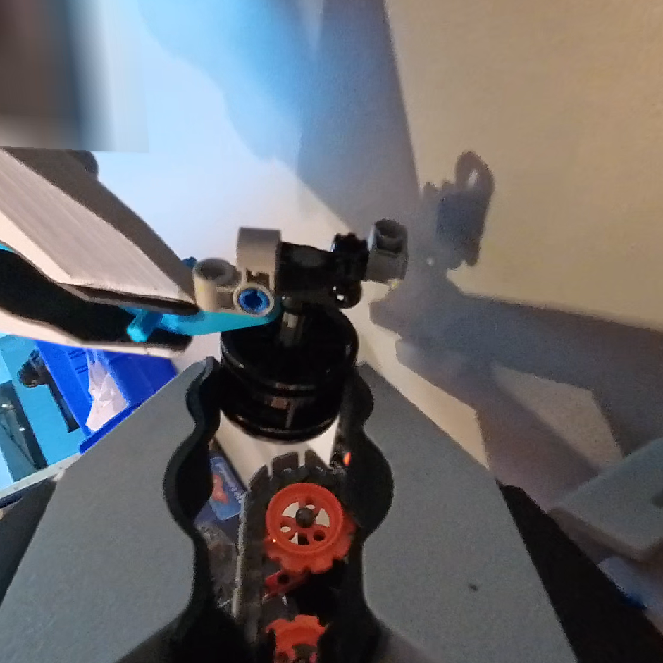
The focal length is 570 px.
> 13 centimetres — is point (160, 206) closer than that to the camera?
no
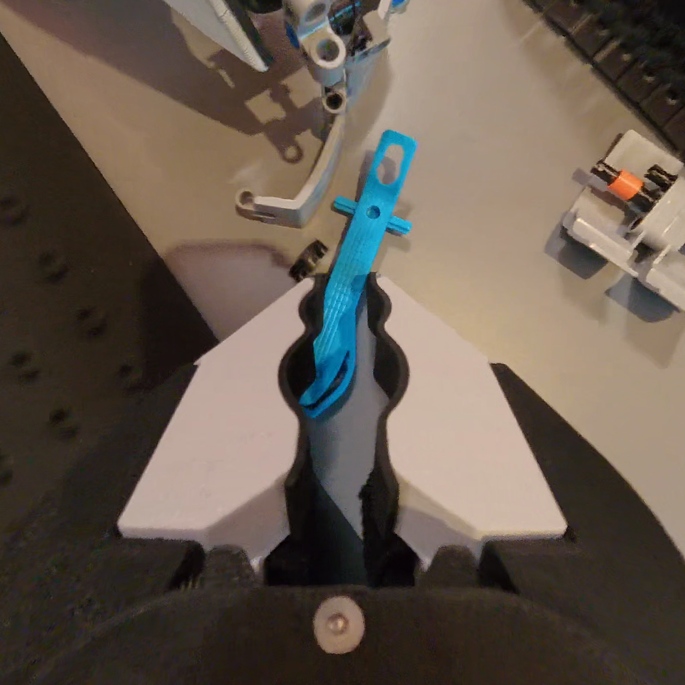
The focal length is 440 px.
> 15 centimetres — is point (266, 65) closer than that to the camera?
yes
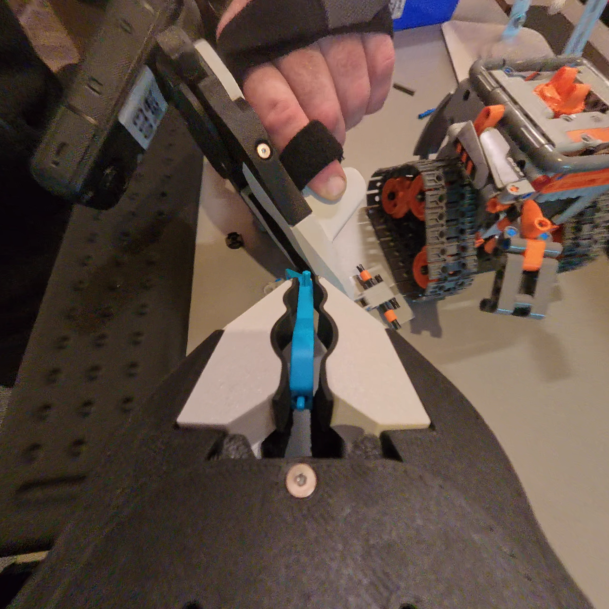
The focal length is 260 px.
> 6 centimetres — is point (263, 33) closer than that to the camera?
no
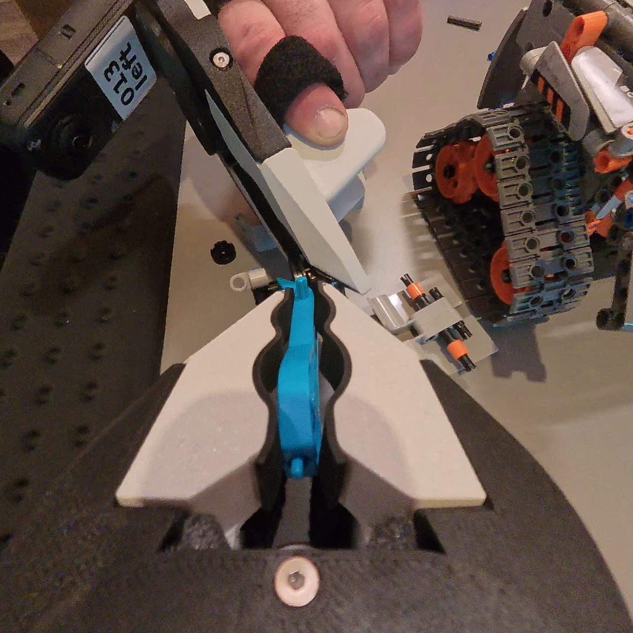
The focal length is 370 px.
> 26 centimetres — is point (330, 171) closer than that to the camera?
yes
